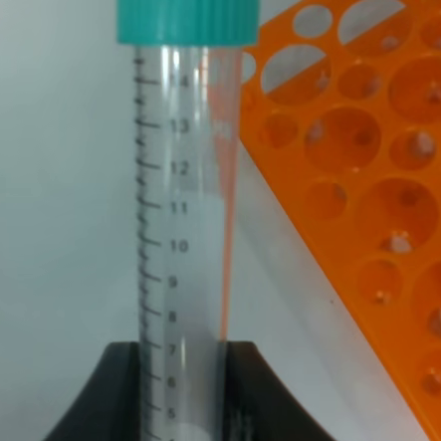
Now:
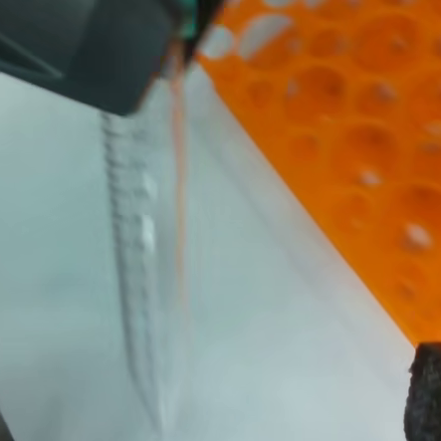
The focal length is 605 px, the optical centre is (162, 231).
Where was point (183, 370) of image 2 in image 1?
hidden
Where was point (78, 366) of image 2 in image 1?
[46, 414]
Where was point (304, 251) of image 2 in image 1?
[324, 319]
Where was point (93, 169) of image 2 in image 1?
[98, 192]
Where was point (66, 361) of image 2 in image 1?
[33, 406]
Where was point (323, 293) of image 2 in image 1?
[341, 372]
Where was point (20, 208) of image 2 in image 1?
[11, 224]
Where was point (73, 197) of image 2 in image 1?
[71, 220]
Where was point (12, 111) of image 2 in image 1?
[20, 117]
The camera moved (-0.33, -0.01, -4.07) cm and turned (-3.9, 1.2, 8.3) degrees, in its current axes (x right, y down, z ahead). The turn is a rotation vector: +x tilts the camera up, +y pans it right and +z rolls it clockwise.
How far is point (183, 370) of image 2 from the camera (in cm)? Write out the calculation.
Match in image 1: hidden, so can't triangulate
Depth ~ 32.3 cm
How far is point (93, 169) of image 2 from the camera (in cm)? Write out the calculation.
Match in image 1: (98, 192)
Lens distortion: small
Without the rotation = (98, 192) rotated by (3.9, -1.2, -8.3) degrees = (77, 161)
Shift in x = 77 - 93 = -16 px
Pixels from centre = 77 - 162 = -85 px
Depth = (focal length * move right - pixels from centre * move ahead) / shift = (605 * (-0.33) - (-85) * (-4.07)) / (-16) = (-199.65 - 345.95) / (-16) = -545.6 / (-16) = 34.1 cm
